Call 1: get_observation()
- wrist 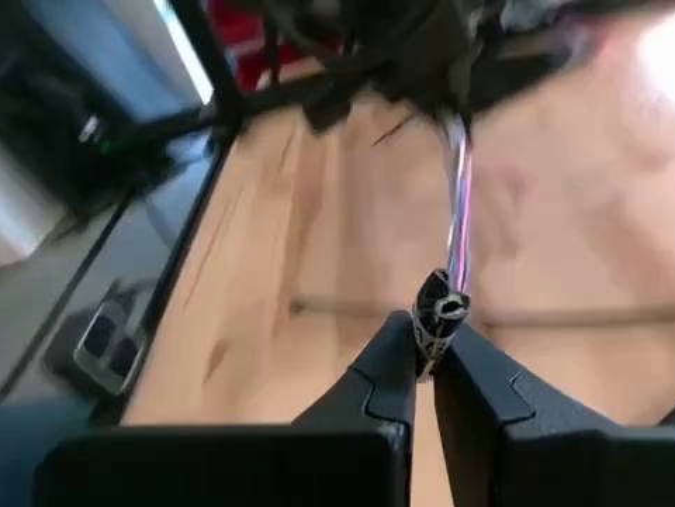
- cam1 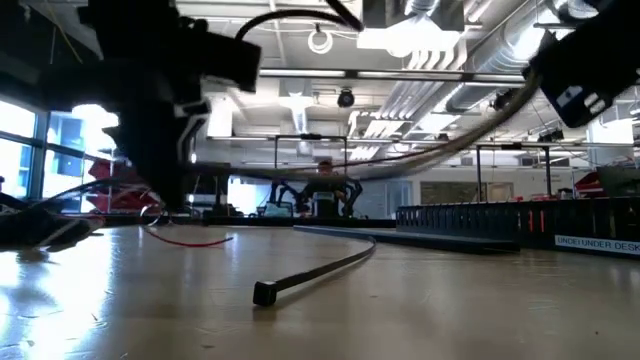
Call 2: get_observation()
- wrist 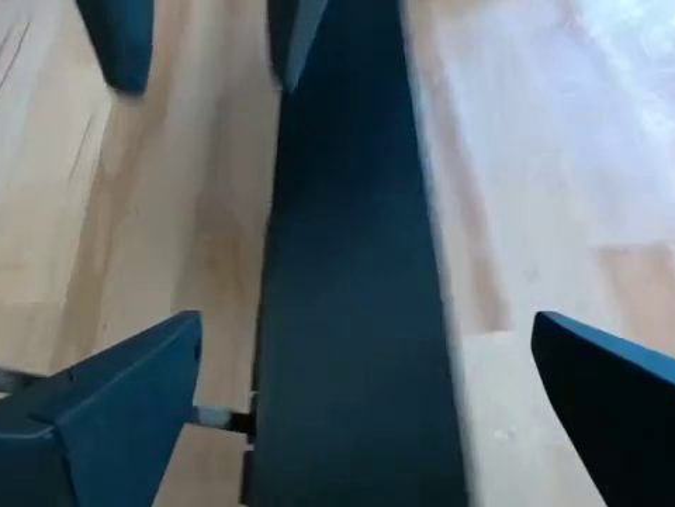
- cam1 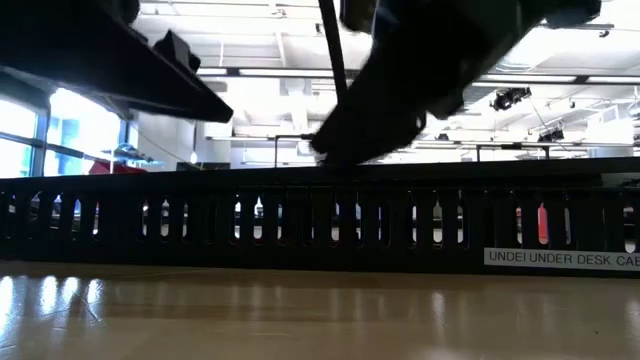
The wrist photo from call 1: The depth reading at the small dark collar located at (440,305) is 80mm.
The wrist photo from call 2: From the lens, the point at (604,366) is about 83mm away.
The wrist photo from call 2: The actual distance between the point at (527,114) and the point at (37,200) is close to 244mm.
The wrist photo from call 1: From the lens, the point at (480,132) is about 435mm away.
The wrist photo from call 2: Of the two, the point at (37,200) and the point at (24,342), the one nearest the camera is the point at (24,342).
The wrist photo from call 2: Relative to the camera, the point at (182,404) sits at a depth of 94mm.
